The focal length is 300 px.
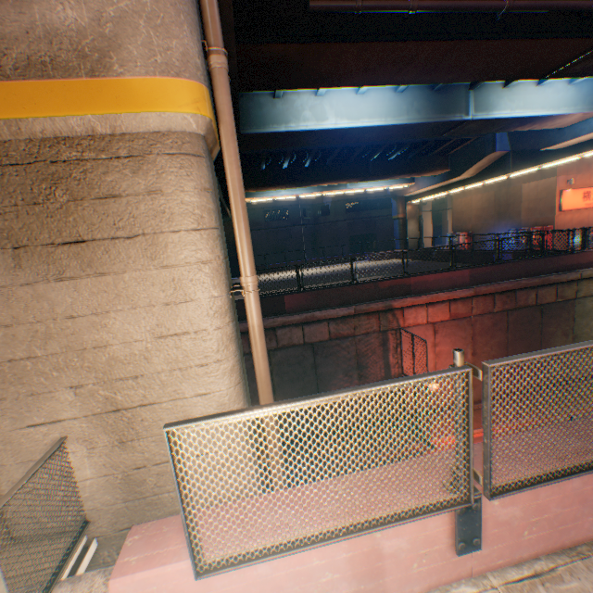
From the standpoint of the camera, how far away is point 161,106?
119 inches

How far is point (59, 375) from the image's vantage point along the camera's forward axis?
3326 millimetres

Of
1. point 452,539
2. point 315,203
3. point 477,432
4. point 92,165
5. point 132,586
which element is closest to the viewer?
point 132,586

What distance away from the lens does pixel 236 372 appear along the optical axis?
3787 millimetres

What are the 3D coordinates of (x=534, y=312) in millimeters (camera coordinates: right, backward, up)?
(12174, -15188, -831)

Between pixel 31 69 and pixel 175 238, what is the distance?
1.95 meters

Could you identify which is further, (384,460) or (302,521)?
(384,460)

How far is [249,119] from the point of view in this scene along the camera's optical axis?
12.0 m

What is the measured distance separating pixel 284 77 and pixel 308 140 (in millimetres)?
5574

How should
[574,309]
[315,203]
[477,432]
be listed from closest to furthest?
[477,432] < [574,309] < [315,203]

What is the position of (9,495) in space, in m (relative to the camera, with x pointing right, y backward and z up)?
(-2.53, -2.62, -1.75)

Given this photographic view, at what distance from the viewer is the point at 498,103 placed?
1359 centimetres

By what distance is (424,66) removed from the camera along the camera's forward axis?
8.52 metres

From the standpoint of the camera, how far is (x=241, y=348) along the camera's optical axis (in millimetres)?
4508

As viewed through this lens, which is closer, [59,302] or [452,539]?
[452,539]

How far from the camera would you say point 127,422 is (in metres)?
3.53

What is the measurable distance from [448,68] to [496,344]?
1251 cm

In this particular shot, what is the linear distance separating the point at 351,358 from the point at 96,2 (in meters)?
13.2

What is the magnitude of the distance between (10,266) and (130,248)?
46.5 inches

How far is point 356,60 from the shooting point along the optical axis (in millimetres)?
7852

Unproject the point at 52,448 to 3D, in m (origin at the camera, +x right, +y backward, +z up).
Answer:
(-2.65, -3.22, -1.66)

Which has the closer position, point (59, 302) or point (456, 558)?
point (456, 558)

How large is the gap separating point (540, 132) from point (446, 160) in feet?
26.7
